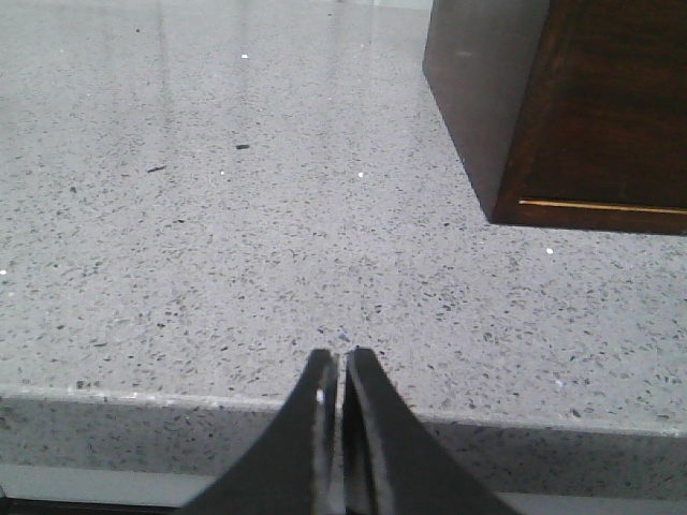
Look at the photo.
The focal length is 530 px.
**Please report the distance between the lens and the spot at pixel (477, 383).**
Approx. 18.0 cm

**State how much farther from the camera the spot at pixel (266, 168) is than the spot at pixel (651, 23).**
Approx. 8.7 cm

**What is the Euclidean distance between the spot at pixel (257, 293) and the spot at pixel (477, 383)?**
Approx. 8.9 cm

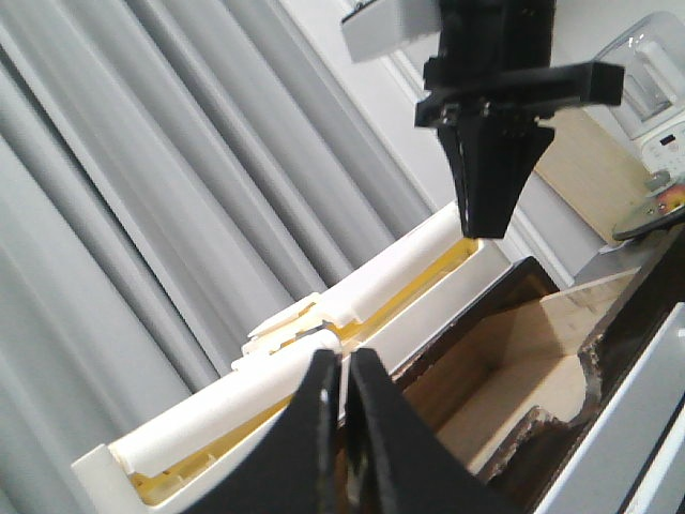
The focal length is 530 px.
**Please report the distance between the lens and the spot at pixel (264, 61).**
Approx. 104.7 cm

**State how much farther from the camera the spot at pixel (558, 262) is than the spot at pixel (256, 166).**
Approx. 19.2 cm

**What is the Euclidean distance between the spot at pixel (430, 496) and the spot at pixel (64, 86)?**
Approx. 100.0 cm

